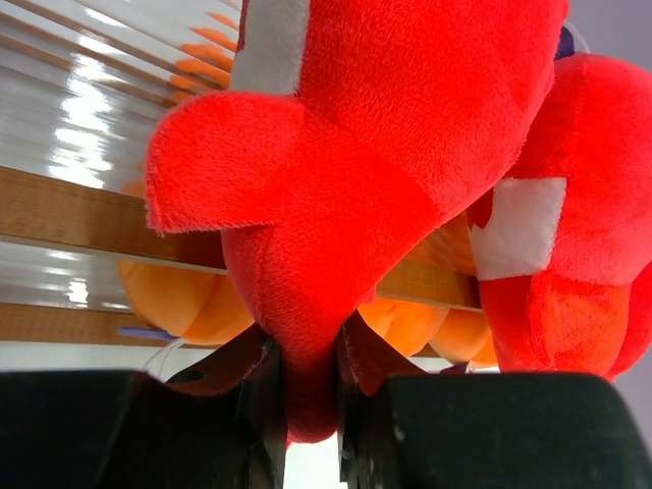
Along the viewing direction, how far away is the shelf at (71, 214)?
12.1 cm
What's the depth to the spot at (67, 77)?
24.5 cm
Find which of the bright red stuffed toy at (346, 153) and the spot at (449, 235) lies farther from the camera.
the spot at (449, 235)
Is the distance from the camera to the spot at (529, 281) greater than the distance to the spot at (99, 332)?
no
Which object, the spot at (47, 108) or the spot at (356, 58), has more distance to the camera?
the spot at (47, 108)
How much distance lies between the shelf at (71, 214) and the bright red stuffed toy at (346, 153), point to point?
8.6 cm
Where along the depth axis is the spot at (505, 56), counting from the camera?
10.5 cm
